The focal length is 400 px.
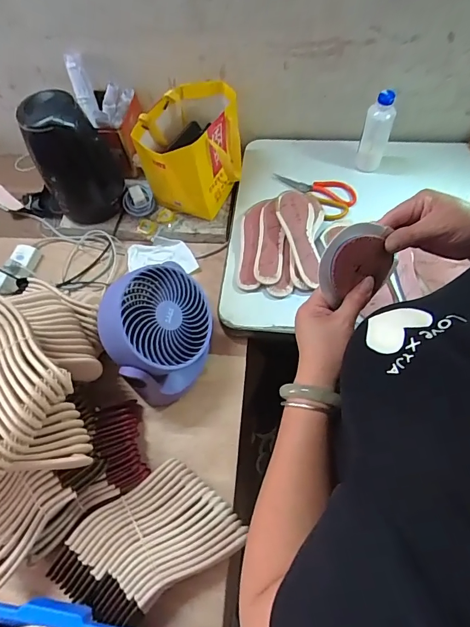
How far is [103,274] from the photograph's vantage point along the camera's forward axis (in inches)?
35.69

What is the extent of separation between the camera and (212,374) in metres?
0.790

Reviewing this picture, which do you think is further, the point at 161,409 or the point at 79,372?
the point at 161,409

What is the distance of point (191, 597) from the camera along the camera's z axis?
2.032 feet

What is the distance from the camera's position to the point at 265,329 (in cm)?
76.9

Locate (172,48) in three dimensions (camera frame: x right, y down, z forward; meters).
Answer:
(-0.128, -0.544, 0.825)

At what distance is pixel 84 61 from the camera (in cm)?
86.9

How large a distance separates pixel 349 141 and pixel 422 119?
161mm

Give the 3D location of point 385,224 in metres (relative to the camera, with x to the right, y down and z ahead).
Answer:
(0.162, -0.096, 0.432)

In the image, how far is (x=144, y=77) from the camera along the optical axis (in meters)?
0.897

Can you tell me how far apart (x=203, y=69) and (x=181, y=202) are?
30.0cm

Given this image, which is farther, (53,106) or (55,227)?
(55,227)

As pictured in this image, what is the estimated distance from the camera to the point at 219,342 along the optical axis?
0.834 m

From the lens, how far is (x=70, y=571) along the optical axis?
1.920 feet

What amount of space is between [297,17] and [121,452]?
85.5cm

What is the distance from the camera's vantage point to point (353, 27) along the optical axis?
0.780 m

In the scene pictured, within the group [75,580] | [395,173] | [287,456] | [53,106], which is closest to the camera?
[287,456]

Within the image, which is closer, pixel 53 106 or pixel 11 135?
pixel 53 106

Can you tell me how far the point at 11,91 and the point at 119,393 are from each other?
2.499 feet

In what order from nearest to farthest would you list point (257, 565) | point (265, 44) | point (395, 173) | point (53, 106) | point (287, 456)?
point (257, 565), point (287, 456), point (53, 106), point (265, 44), point (395, 173)

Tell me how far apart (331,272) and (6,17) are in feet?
2.822

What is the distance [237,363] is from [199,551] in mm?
326

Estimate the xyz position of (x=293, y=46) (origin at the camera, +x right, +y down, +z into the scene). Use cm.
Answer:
(12.1, -54.7, 82.2)
